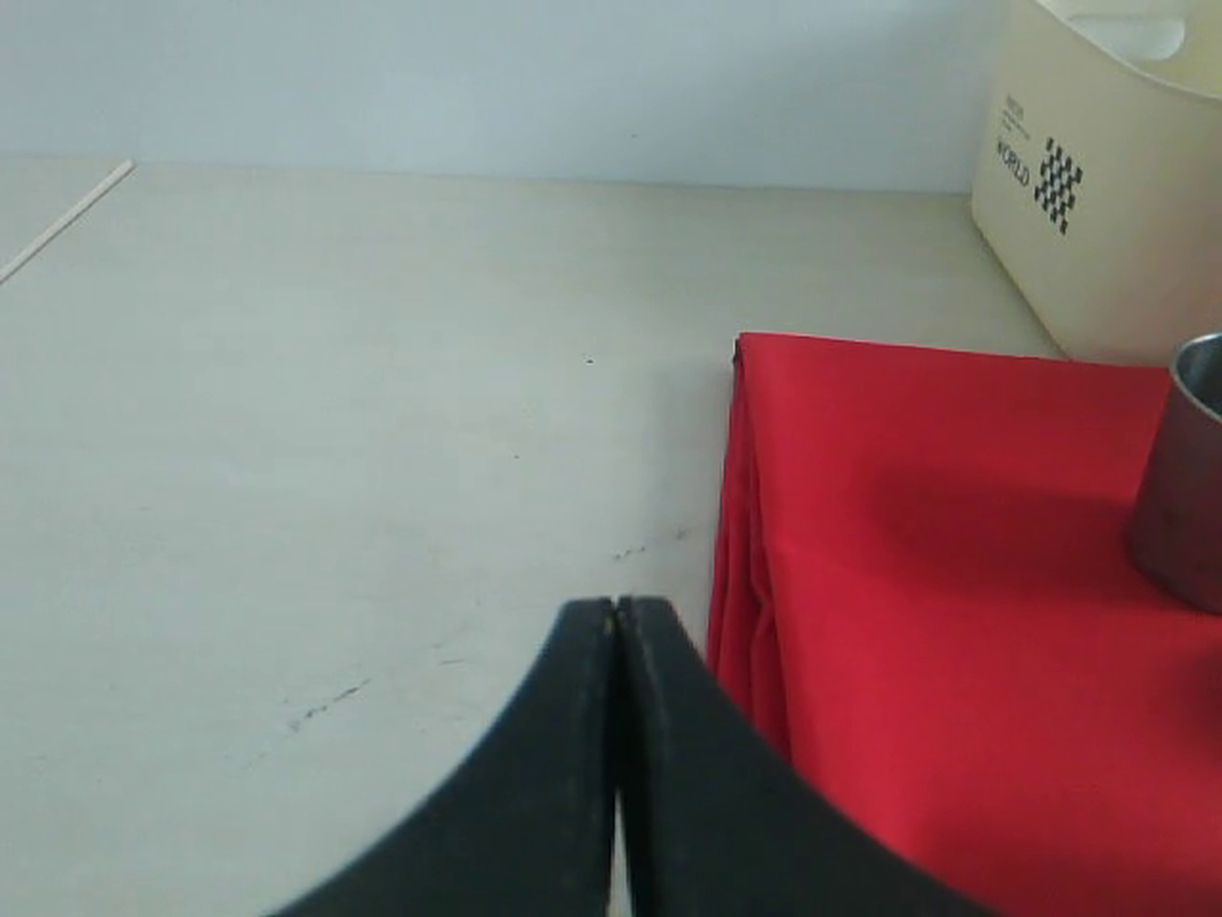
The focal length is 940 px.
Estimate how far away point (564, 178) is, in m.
0.654
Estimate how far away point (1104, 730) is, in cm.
29.4
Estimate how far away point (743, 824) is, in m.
0.070
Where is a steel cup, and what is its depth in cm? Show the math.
Position in the image: (1184, 469)
Edges: (1175, 356), (1175, 595)
Size in pixels = 595 - 356 = 239 px
Real size ≈ 8.5 cm
Distance = focal length · real size / size in pixels = 940 · 8.5 / 239 = 33.4 cm
